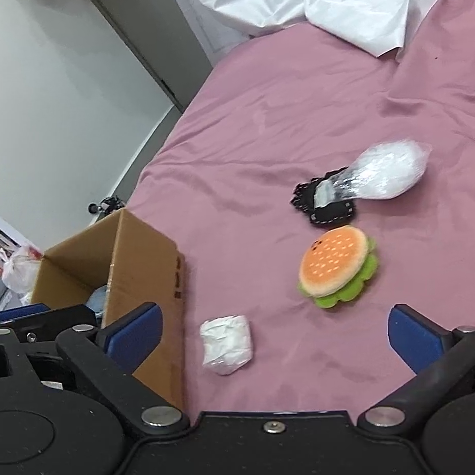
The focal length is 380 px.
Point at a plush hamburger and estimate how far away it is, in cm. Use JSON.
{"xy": [335, 269], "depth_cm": 26.5}
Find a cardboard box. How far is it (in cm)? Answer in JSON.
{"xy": [120, 252], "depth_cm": 31.4}
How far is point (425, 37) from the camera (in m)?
0.415
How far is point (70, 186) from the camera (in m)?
1.354
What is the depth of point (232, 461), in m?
0.047
